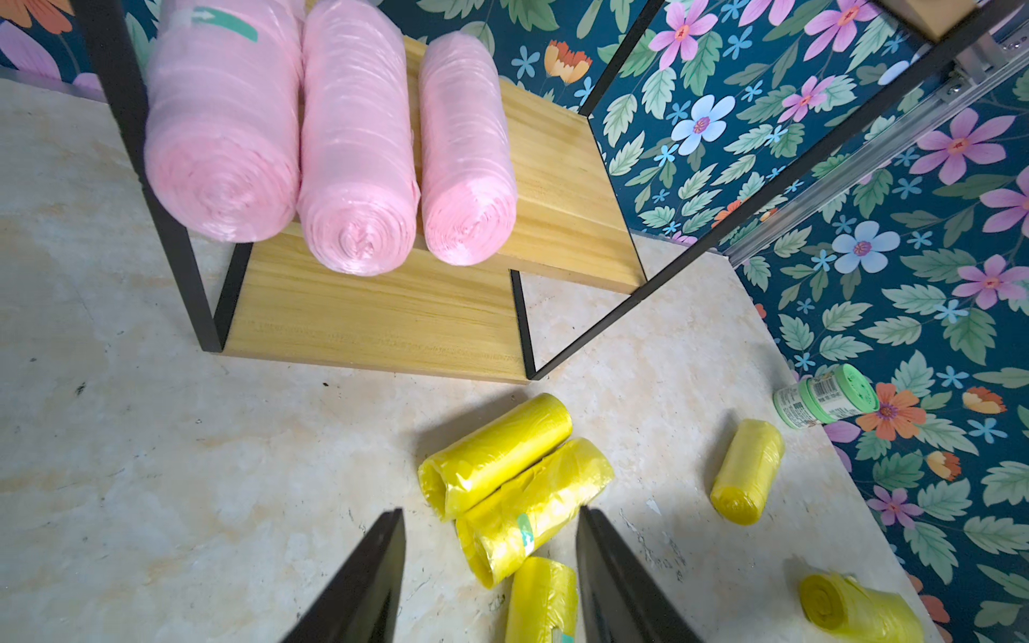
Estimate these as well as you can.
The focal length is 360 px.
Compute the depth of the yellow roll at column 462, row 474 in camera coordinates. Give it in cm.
about 27.3 centimetres
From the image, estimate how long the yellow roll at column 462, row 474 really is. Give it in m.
about 0.145 metres
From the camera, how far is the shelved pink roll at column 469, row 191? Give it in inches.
about 6.2 inches
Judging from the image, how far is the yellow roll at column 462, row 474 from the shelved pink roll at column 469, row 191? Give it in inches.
about 7.8 inches
